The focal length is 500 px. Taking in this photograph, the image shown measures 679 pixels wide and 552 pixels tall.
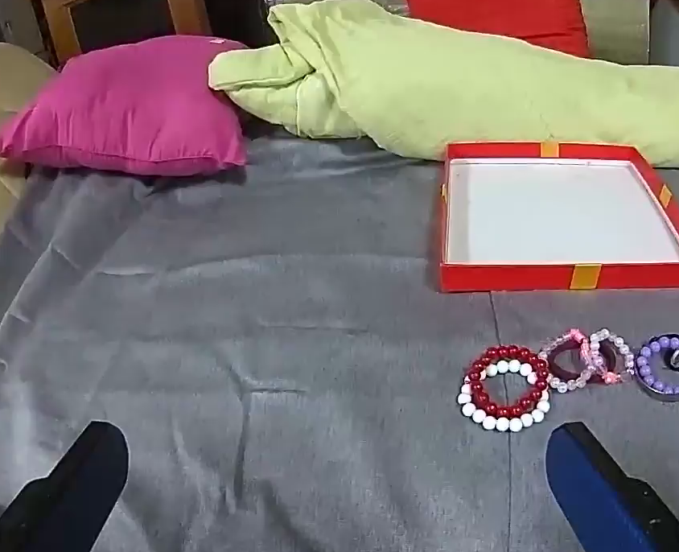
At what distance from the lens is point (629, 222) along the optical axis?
473 mm

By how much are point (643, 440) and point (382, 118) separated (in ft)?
1.600

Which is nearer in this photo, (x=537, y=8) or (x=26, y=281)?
(x=26, y=281)

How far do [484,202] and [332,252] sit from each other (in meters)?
0.186

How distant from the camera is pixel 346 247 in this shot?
52.6 centimetres

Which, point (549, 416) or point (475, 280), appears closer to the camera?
point (549, 416)

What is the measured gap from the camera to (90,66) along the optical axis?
688mm

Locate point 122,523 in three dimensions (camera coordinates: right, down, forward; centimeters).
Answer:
(-16.0, 18.3, 30.8)

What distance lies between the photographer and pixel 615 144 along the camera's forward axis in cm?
57.4

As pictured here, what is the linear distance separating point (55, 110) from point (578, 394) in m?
0.734

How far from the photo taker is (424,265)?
0.483 m

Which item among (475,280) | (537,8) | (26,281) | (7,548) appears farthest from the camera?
(537,8)

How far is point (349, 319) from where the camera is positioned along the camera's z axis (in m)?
0.434

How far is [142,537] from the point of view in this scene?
30.0cm

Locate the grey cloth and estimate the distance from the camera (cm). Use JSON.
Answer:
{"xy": [254, 376], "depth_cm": 39.6}

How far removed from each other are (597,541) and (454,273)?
1.181 feet

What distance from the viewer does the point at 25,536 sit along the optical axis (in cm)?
6.3

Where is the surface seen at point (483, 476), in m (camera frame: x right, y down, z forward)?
(0.095, 0.131, 0.296)
